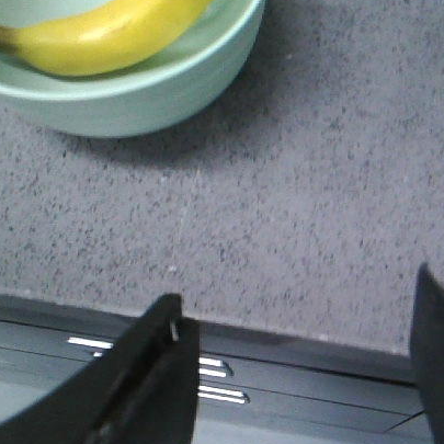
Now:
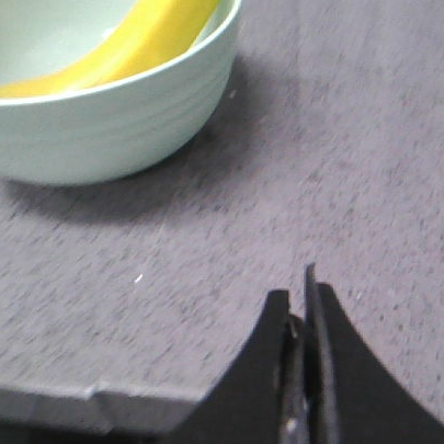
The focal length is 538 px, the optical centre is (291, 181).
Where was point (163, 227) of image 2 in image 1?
[199, 171]
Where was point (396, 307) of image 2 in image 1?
[399, 258]
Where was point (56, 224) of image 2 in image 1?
[104, 163]
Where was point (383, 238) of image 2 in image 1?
[394, 192]
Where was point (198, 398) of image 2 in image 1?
[239, 325]
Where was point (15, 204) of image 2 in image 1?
[65, 141]
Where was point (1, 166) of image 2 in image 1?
[59, 124]
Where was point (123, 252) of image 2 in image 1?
[166, 195]
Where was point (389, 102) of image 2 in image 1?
[414, 41]
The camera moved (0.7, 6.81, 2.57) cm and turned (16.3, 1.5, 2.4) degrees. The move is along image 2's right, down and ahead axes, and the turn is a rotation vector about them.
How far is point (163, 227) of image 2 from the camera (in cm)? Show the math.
Same point in image 1: (199, 171)
Lens distortion: small
Corrected for the turn = (199, 171) rotated by (-16.3, -1.5, -2.4) degrees = (184, 332)
Disparity in y = 332 - 227 = 105 px
Pixels from centre = 332 - 181 = 151 px
Depth = (focal length · move down - pixels from centre · move ahead) / disparity = (538 · 6.81 - 151 · 2.57) / 105 = (3663.78 - 388.07) / 105 = 3275.71 / 105 = 31.2 cm
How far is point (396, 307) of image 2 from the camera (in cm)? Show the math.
Same point in image 1: (399, 258)
Lens distortion: small
Corrected for the turn = (399, 258) rotated by (-16.3, -1.5, -2.4) degrees = (400, 420)
Disparity in y = 420 - 307 = 113 px
Pixels from centre = 420 - 181 = 239 px
Depth = (focal length · move down - pixels from centre · move ahead) / disparity = (538 · 6.81 - 239 · 2.57) / 113 = (3663.78 - 614.23) / 113 = 3049.55 / 113 = 27.0 cm
